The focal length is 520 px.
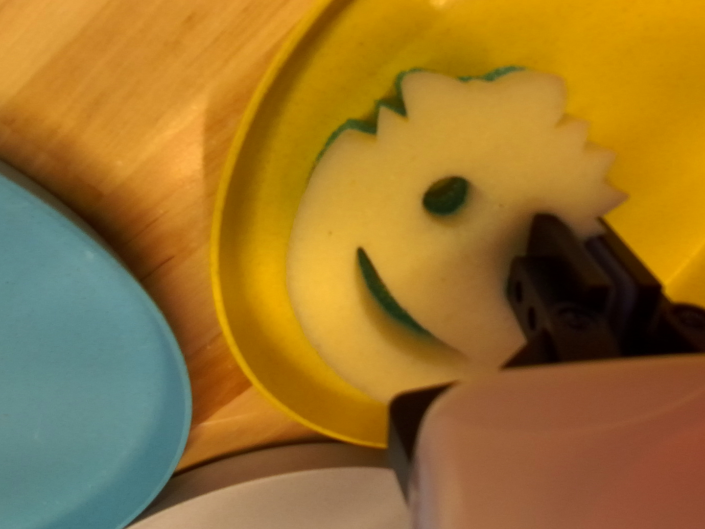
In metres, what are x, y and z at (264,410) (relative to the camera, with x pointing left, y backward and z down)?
(0.042, -0.250, 0.070)

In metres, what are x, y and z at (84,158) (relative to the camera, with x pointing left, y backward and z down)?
(0.079, -0.155, -0.031)

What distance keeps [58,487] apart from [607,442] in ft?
0.817

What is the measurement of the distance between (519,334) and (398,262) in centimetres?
4.6

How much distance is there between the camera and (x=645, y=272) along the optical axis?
120mm

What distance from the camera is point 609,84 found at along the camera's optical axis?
18.4 cm

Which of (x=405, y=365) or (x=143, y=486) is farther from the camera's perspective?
(x=143, y=486)

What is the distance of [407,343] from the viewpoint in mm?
167

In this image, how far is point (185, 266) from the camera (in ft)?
0.616

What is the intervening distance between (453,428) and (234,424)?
199mm

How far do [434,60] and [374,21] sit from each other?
0.023 meters

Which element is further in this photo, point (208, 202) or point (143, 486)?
point (143, 486)

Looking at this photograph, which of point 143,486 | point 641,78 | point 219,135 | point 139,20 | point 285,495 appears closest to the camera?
point 139,20

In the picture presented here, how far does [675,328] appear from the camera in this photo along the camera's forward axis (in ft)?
0.350

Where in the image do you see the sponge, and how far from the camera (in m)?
(499, 137), 0.138 m

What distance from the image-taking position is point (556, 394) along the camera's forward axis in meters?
0.075

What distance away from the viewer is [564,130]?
137mm

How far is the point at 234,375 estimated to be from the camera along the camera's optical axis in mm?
230
